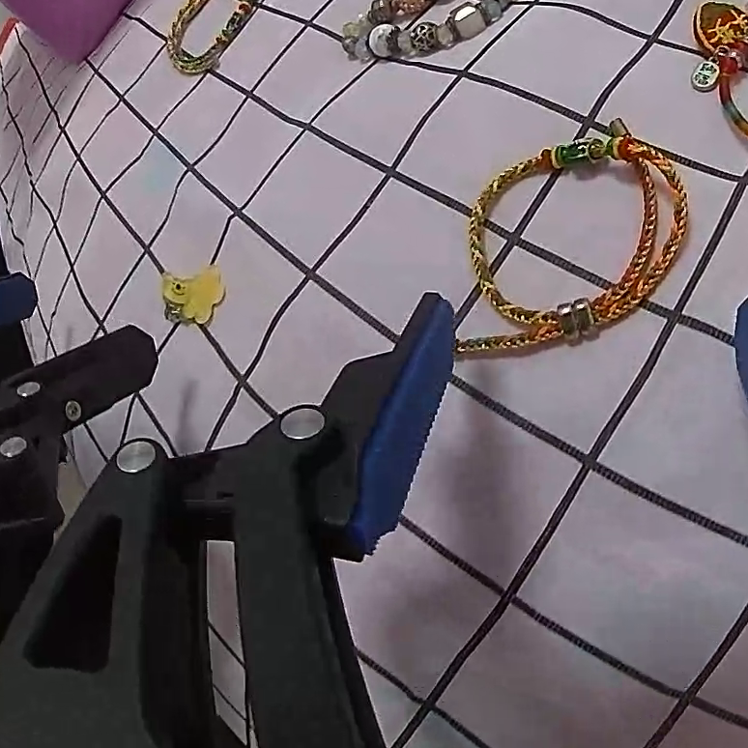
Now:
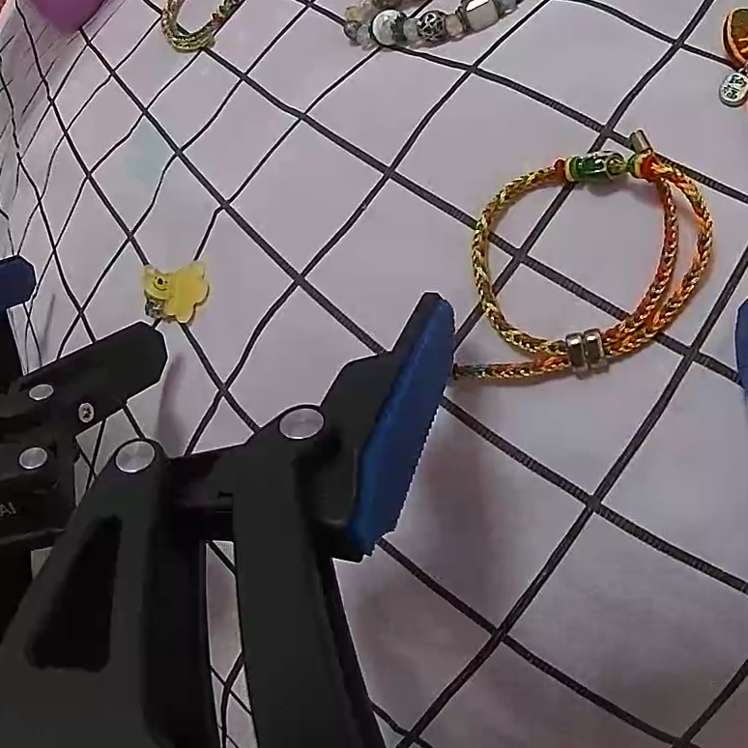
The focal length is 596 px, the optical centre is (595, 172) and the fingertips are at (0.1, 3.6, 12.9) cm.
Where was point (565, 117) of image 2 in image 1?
[550, 111]
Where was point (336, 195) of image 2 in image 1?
[342, 196]
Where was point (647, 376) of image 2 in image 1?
[635, 339]
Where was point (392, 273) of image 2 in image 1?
[398, 262]
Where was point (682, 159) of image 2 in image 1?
[658, 142]
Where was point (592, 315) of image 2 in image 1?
[581, 287]
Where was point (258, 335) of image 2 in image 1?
[274, 328]
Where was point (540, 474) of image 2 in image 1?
[538, 437]
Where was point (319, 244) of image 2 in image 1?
[328, 240]
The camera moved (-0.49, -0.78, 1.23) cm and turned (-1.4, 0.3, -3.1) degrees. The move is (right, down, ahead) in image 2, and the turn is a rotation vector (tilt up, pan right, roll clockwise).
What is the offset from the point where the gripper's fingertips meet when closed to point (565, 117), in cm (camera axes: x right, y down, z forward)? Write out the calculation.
Match in image 1: (550, 111)
Lens distortion: small
Corrected for the turn = (550, 111) rotated by (1.4, -0.3, 3.1) degrees = (550, 94)
Parallax in y = 94 - 117 = -23 px
Pixels from centre = 94 - 172 = -78 px
Depth = (focal length * move down - pixels from centre * move ahead) / parallax = (596 * (-0.78) - (-78) * 1.23) / (-23) = (-464.88 - (-95.94)) / (-23) = -368.94 / (-23) = 16.0 cm
Right of the camera = (x - centre x) * depth / focal length = (565 - 595) * 16.0 / 596 = -0.8 cm
Down from the camera = (y - centre y) * depth / focal length = (117 - 172) * 16.0 / 596 = -1.5 cm
Offset = (right, down, depth) - fingertips = (-0.8, -1.5, 16.0) - (0.1, 3.6, 12.9) = (-0.9, -5.1, 3.1) cm
Between the fingers? no
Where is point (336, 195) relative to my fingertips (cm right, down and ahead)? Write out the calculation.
Match in image 1: (342, 196)
Lens distortion: large, but it has little effect on this depth
Corrected for the turn = (342, 196) rotated by (1.4, -0.3, 3.1) degrees = (338, 168)
Parallax in y = 168 - 195 = -27 px
Pixels from centre = 168 - 172 = -4 px
Depth = (focal length * move down - pixels from centre * move ahead) / parallax = (596 * (-0.78) - (-4) * 1.23) / (-27) = (-464.88 - (-4.92)) / (-27) = -459.96 / (-27) = 17.0 cm
Right of the camera ~ -7.9 cm
Down from the camera ~ 0.7 cm
Offset = (right, down, depth) - fingertips = (-7.9, 0.7, 17.0) - (0.1, 3.6, 12.9) = (-8.0, -2.9, 4.1) cm
Between the fingers? no
